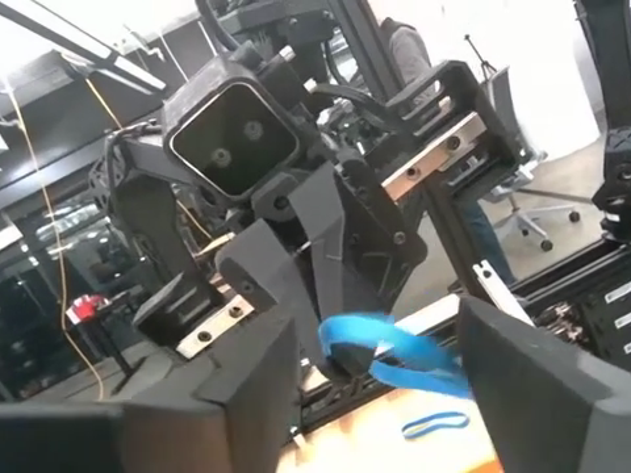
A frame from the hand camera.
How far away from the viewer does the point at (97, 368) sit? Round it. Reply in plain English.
Roughly 4.4 meters from the viewpoint.

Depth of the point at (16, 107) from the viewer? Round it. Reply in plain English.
The depth is 4.0 meters.

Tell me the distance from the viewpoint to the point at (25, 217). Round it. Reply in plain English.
Around 4.2 meters.

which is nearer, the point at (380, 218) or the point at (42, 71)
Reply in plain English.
The point at (380, 218) is closer.

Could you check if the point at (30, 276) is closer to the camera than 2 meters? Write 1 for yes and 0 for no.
0

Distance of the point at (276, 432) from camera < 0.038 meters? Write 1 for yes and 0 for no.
0

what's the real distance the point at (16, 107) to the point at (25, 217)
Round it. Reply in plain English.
Straight line: 1.0 meters.

